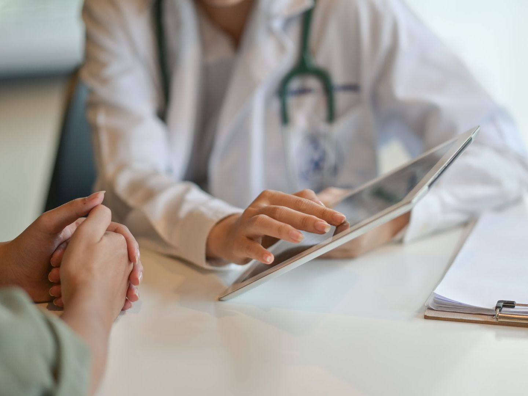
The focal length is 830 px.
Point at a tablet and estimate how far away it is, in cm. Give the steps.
Location: (360, 213)
Endpoints: (218, 297), (478, 129)
Apparent size = sqrt((478 - 218)**2 + (297 - 129)**2) = 310 px
Physical size ~ 27.0 cm
Distance from the camera = focal length * physical size / apparent size = 830 * 27.0 / 310 = 72.3 cm
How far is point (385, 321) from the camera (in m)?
0.717
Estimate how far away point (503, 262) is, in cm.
79.5
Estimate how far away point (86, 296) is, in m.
0.655
